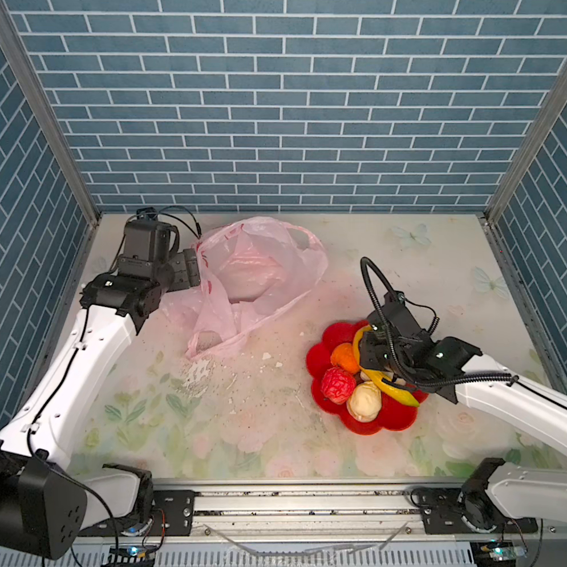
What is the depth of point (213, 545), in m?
0.725
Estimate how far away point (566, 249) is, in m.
0.967
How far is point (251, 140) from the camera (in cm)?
106.9
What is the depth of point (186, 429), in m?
0.849
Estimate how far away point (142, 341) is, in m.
0.972
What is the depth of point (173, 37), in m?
0.884
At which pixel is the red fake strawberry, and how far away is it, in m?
(337, 383), 0.833 m
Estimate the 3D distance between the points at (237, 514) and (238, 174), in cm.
80.2
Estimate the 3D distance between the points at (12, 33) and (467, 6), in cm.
92.1
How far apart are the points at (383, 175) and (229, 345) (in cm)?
64.2
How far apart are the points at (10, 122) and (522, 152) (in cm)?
123.0
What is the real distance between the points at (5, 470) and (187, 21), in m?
0.819
